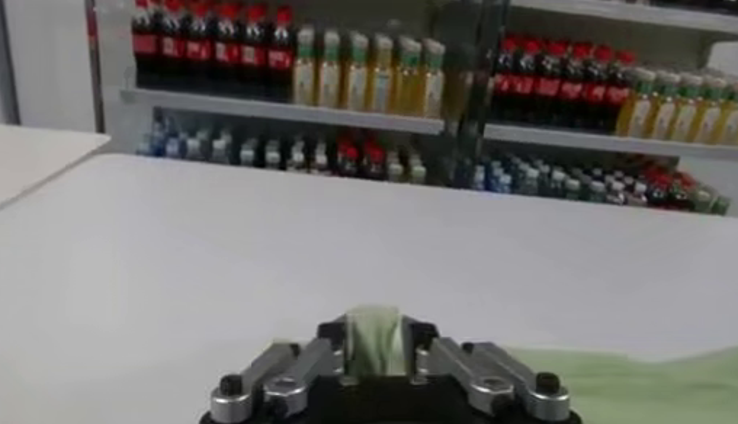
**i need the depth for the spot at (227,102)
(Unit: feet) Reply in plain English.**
The spot at (227,102) lies at roughly 4.2 ft from the camera.

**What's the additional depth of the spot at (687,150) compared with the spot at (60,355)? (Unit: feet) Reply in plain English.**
Along the viewing axis, the spot at (687,150) lies beyond the spot at (60,355) by 4.0 ft.

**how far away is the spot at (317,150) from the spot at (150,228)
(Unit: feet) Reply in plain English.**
The straight-line distance between the spot at (150,228) and the spot at (317,150) is 3.6 ft.

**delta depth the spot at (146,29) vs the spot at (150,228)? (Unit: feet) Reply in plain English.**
From the camera, the spot at (146,29) is more distant than the spot at (150,228) by 2.8 ft.

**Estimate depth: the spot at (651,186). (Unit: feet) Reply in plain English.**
The distance between the lens and the spot at (651,186) is 5.0 ft.

